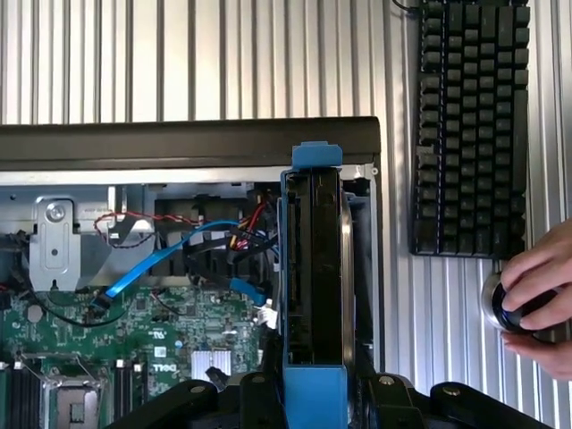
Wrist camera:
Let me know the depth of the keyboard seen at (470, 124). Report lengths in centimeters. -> 38.9
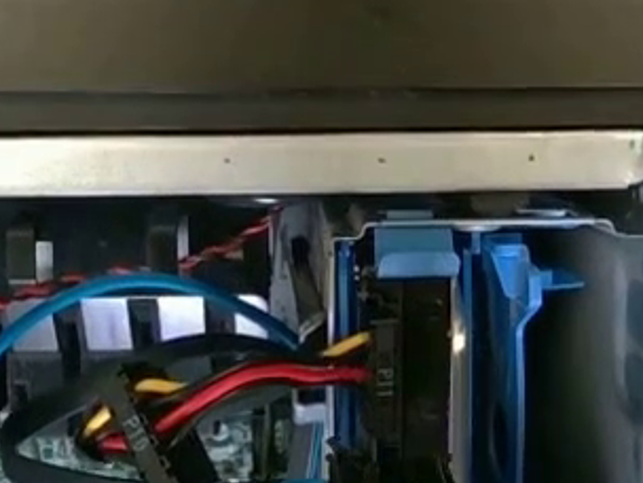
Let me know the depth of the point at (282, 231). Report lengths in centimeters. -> 22.2
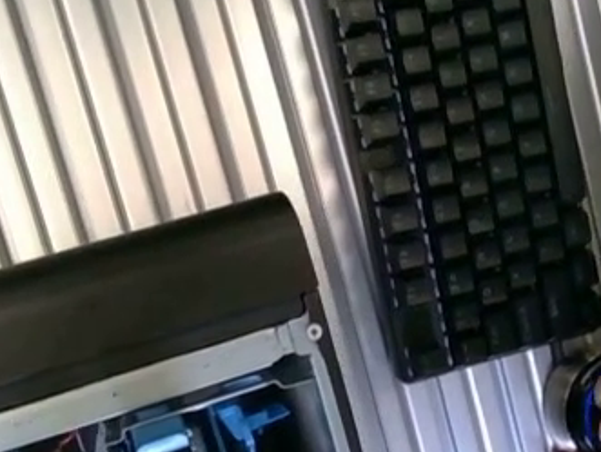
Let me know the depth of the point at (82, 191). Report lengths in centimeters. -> 36.5
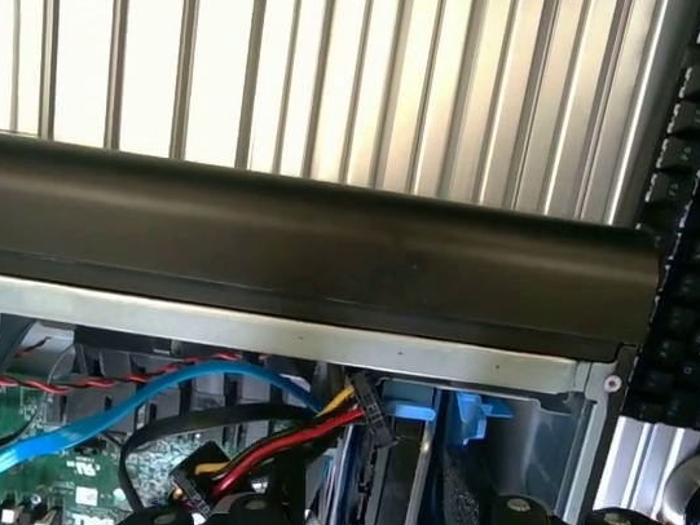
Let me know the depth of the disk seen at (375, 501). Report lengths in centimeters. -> 17.3
